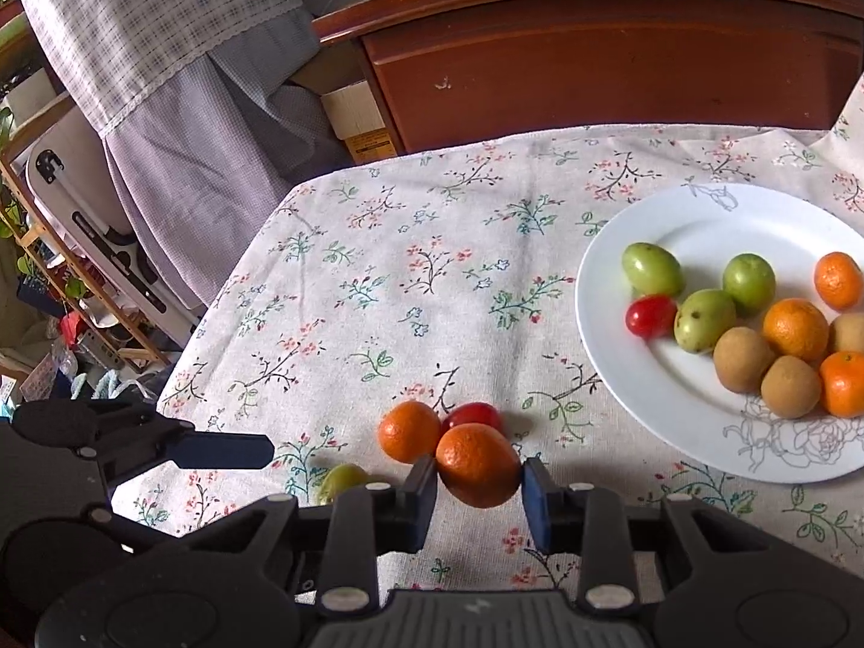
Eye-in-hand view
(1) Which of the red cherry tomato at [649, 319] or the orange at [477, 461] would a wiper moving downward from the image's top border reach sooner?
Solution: the red cherry tomato
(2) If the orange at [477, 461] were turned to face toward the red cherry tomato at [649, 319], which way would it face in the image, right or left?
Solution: right
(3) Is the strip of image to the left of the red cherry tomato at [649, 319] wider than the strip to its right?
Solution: yes
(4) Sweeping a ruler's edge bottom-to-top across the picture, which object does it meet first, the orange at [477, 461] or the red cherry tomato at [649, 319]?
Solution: the orange
